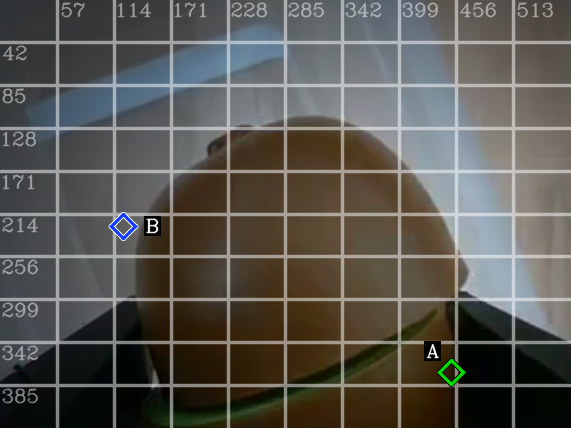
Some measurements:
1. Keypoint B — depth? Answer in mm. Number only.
184
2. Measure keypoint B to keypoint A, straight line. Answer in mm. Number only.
119
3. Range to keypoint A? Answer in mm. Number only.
93
